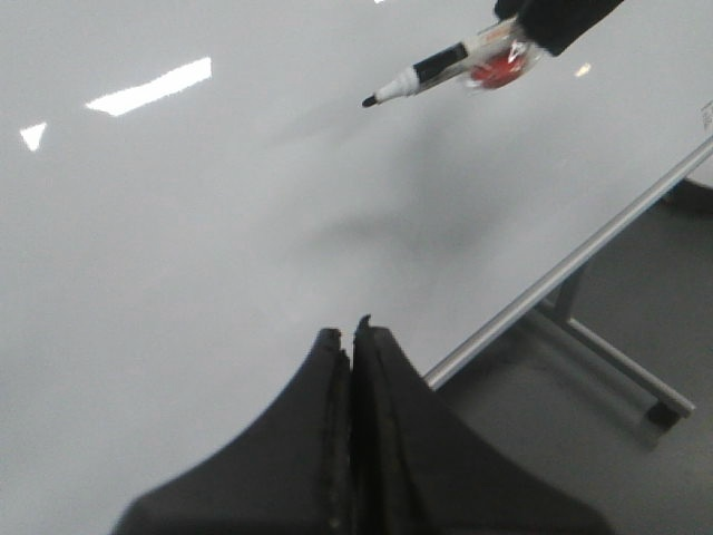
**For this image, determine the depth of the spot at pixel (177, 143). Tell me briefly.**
It's 33.0 centimeters away.

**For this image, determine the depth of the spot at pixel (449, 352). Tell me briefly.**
It's 45.7 centimeters away.

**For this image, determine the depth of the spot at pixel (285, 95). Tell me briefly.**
It's 36.2 centimeters away.

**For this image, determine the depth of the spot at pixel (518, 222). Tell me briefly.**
It's 48.3 centimeters away.

